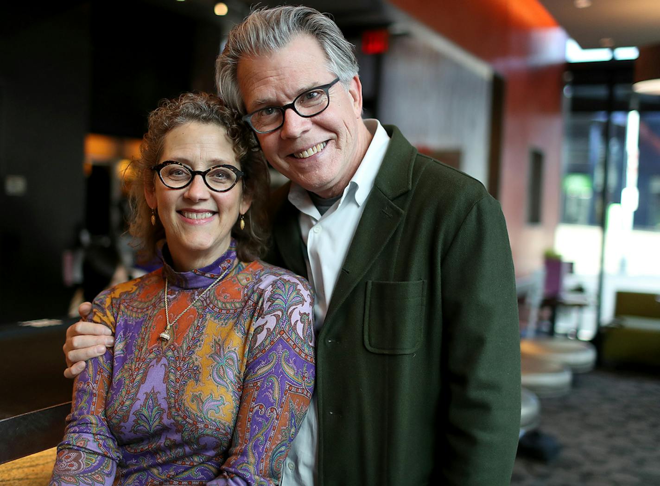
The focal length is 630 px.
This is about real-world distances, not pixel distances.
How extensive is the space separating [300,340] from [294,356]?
0.13 feet

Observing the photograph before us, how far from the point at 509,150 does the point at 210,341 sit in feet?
23.5

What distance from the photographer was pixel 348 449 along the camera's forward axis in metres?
1.41

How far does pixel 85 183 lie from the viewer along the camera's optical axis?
20.8 feet

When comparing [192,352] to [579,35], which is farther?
[579,35]

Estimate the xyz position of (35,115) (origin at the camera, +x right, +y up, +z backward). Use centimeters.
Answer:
(-275, 119, -586)

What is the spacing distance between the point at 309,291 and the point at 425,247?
30 cm

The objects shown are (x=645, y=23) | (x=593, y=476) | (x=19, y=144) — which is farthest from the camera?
(x=645, y=23)

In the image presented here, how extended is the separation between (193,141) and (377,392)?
725 millimetres

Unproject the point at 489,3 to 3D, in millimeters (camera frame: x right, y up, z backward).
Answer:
(1794, 2700, -7047)

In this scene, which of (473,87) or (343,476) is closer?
(343,476)

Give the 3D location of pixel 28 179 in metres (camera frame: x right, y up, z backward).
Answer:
(-2.80, 0.59, -5.81)

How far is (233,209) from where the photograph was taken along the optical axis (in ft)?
5.02

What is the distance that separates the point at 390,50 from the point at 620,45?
3.60 metres

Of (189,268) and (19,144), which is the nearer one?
(189,268)

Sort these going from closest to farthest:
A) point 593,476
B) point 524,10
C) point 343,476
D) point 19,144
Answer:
1. point 343,476
2. point 593,476
3. point 19,144
4. point 524,10

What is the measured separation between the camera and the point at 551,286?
368 inches

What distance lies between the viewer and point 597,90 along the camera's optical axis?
365 inches

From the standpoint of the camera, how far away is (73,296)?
6227mm

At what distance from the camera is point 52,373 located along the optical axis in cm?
177

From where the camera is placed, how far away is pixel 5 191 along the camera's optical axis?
561cm

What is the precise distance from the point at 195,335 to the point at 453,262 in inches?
24.1

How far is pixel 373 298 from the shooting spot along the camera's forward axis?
141 centimetres
